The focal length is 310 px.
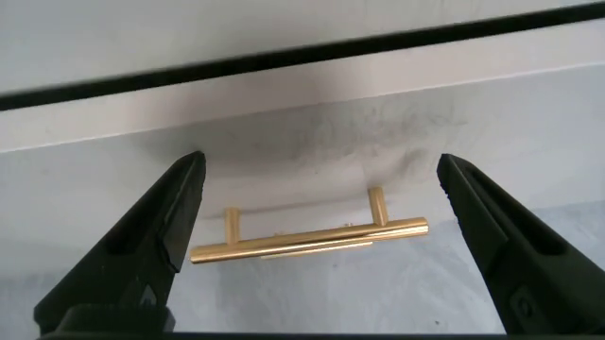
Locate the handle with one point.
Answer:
(307, 240)

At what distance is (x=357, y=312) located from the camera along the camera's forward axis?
0.596 meters

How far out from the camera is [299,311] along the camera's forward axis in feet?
1.988

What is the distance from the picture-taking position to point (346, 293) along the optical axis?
1.977 feet

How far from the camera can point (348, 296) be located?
1.974ft

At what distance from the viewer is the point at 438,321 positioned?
0.574 meters

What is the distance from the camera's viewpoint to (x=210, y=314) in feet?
1.986
